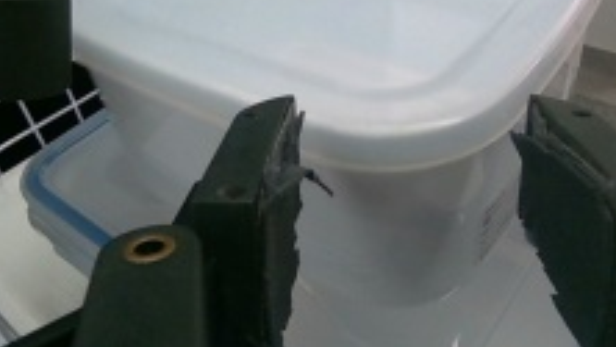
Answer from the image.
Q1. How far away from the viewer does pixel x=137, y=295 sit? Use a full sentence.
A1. Seen from the camera, pixel x=137, y=295 lies at a depth of 0.064 metres.

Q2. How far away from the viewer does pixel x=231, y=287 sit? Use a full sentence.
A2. Seen from the camera, pixel x=231, y=287 lies at a depth of 0.077 metres.

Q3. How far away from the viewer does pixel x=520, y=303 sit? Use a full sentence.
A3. Seen from the camera, pixel x=520, y=303 lies at a depth of 0.161 metres.

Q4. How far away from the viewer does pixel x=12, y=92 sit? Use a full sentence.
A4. Seen from the camera, pixel x=12, y=92 lies at a depth of 0.120 metres.

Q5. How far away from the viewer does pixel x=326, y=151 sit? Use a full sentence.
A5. Seen from the camera, pixel x=326, y=151 lies at a depth of 0.129 metres.

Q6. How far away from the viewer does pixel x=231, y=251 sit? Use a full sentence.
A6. Seen from the camera, pixel x=231, y=251 lies at a depth of 0.075 metres.

